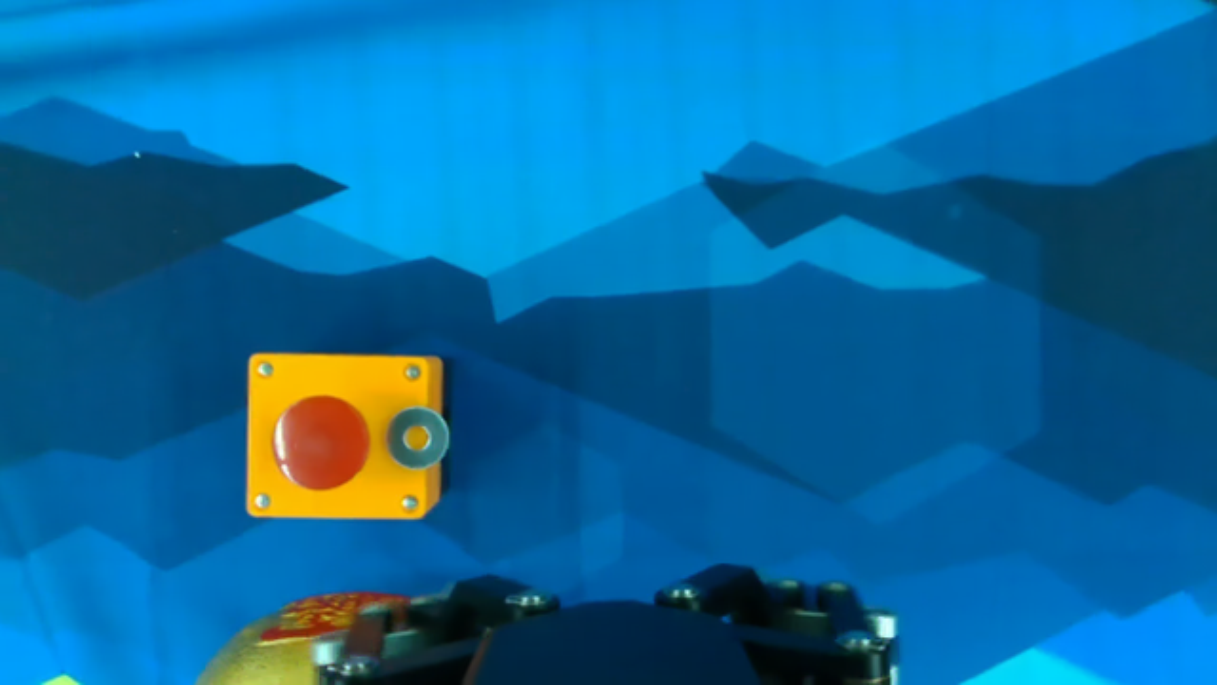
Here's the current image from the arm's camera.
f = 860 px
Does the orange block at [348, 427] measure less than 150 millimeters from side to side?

Yes

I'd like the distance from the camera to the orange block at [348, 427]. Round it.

It's roughly 36 centimeters from the lens.

